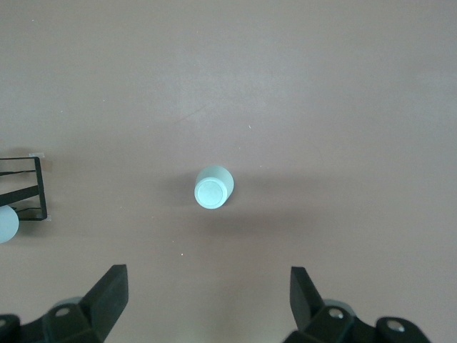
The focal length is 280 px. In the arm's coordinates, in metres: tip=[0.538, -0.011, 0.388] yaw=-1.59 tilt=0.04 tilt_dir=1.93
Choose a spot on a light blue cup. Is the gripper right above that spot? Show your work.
Light blue cup: pixel (215, 184)
Going straight down, the gripper lands at: (229, 179)
Gap right in the picture ≈ -0.023 m
Gap up in the picture ≈ 0.001 m
Picture right, in the arm's axes = (cos(yaw), sin(yaw)) = (cos(-1.59), sin(-1.59)) = (-0.019, -1.000)
Picture up, in the arm's axes = (-sin(yaw), cos(yaw)) = (1.000, -0.019)
Move = gap right × picture right + gap up × picture up = -0.023 × (-0.019, -1.000) + 0.001 × (1.000, -0.019) = (0.001, 0.023) m
Goal = tip + move = (0.538, -0.011) + (0.001, 0.023) = (0.539, 0.012) m
Distance to move = √(0.001² + 0.023²) = 0.023 m
Lined up (within 0.02 m)? 0.023 ≥ 0.02, so no
